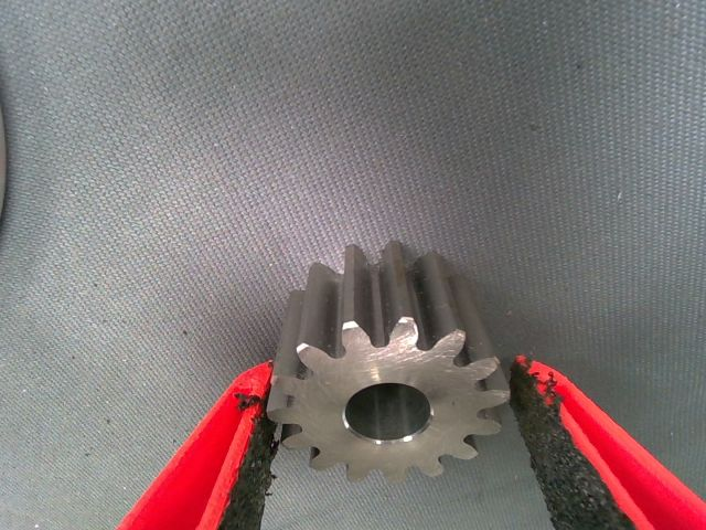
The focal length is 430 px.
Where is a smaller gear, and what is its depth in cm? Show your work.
Pixel: (386, 375)
Endpoints: (281, 341), (509, 390)
Apparent span = √((509 − 281)² + (390 − 341)²) = 233 px
Actual span ≈ 4.2 cm
Distance from the camera = focal length × actual span ÷ apparent span = 430 × 4.2 ÷ 233 = 7.8 cm
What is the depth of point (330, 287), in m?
0.085
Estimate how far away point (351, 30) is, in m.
0.068
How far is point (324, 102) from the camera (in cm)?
7.3
